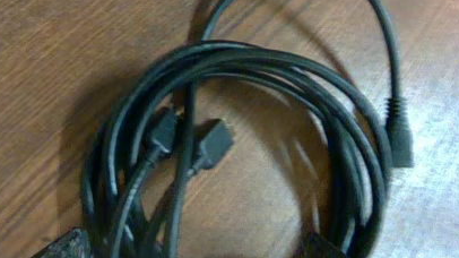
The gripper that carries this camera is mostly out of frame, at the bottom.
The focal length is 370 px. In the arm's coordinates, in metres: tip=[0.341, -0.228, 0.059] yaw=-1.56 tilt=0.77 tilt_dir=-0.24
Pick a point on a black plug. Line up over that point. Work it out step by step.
Black plug: pixel (398, 125)
Where the gripper would land: (169, 242)
Gap right in the picture ≈ 0.132 m
Gap up in the picture ≈ 0.062 m
Picture right, in the arm's axes = (cos(yaw), sin(yaw)) = (cos(-1.56), sin(-1.56)) = (0.011, -1.000)
Picture up, in the arm's axes = (-sin(yaw), cos(yaw)) = (1.000, 0.011)
Move = gap right * picture right + gap up * picture up = 0.132 * (0.011, -1.000) + 0.062 * (1.000, 0.011) = (0.063, -0.131) m
Target = tip + move = (0.341, -0.228) + (0.063, -0.131) = (0.404, -0.359) m
Distance to move = sqrt(0.063^2 + (-0.131)^2) = 0.145 m
Lined up before the move (within 0.02 m)? 0.145 >= 0.02, so no
